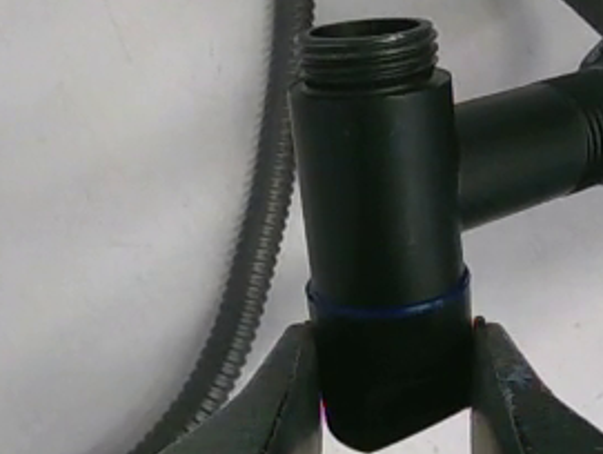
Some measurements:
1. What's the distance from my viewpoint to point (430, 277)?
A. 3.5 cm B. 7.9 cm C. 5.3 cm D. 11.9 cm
D. 11.9 cm
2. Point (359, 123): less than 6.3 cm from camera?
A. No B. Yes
A. No
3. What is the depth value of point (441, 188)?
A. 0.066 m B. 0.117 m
B. 0.117 m
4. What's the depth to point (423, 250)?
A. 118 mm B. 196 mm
A. 118 mm
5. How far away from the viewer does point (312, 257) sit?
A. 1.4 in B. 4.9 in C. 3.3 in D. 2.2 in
B. 4.9 in
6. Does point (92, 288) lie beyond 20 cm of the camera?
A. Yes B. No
A. Yes
